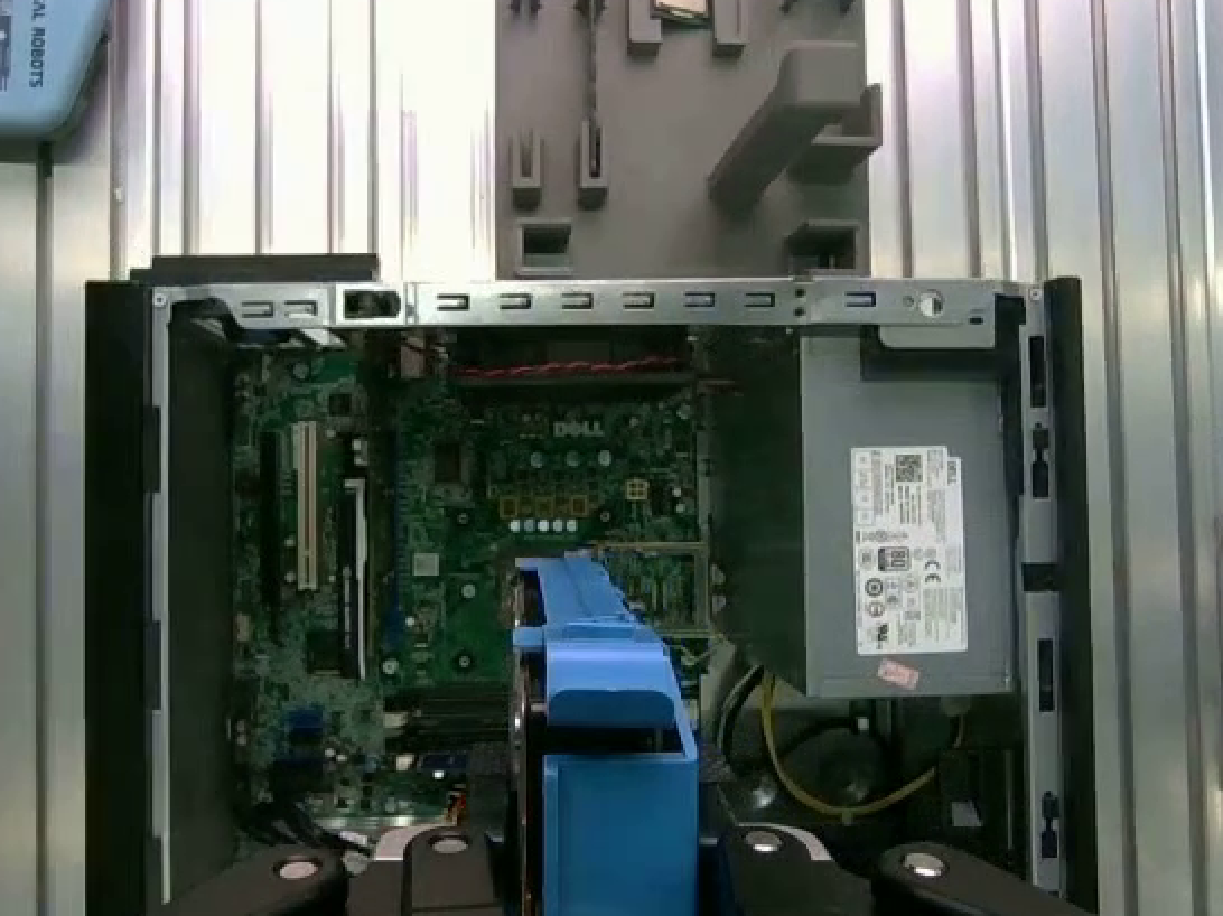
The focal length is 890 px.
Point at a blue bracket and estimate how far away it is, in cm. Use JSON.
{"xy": [619, 811], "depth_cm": 12.0}
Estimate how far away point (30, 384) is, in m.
0.481
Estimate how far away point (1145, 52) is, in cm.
51.2
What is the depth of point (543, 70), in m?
0.490
